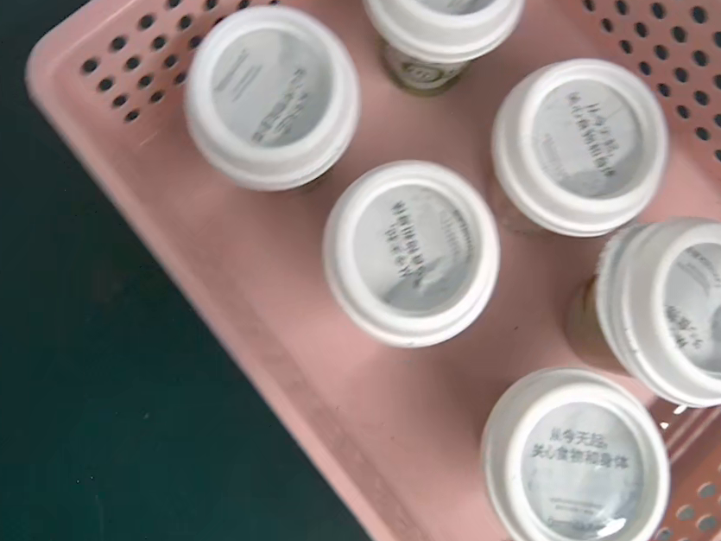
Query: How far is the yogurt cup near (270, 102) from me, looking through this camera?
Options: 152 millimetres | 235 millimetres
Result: 235 millimetres
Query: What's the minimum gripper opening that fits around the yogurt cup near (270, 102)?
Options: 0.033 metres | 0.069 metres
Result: 0.069 metres
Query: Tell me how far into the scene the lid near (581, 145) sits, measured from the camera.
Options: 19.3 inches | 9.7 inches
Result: 9.7 inches
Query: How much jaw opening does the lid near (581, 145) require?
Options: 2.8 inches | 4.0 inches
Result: 2.8 inches
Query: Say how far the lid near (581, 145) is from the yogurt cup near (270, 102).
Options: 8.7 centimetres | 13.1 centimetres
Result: 13.1 centimetres
